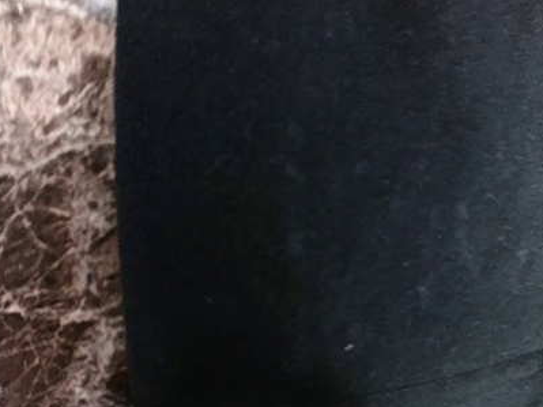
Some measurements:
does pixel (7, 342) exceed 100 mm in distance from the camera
No.
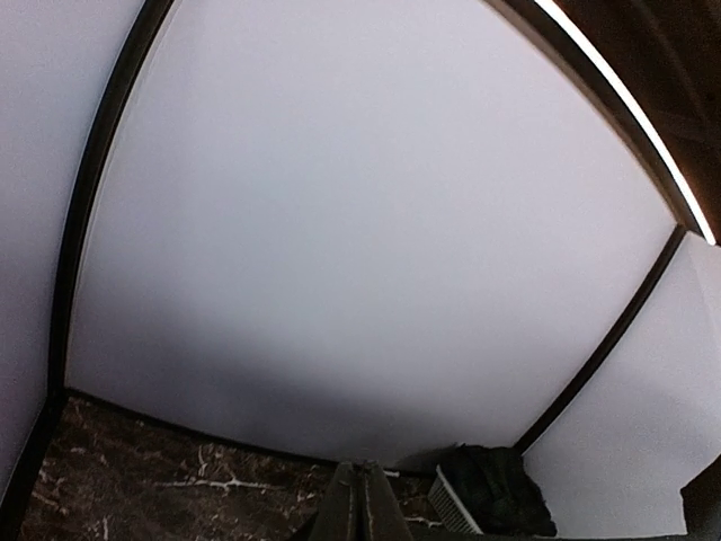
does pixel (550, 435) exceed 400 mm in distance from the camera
Yes.
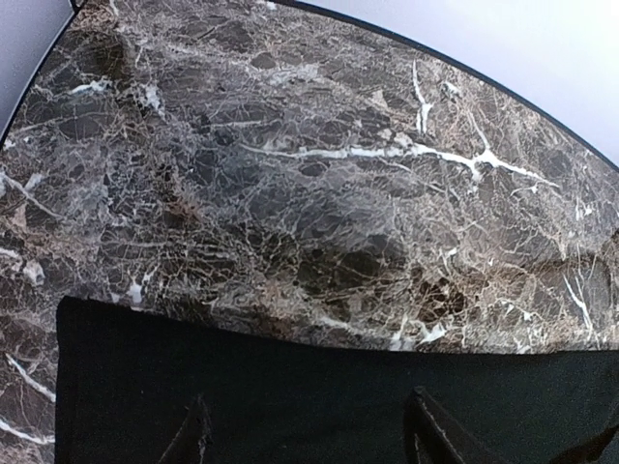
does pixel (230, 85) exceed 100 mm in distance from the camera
Yes.
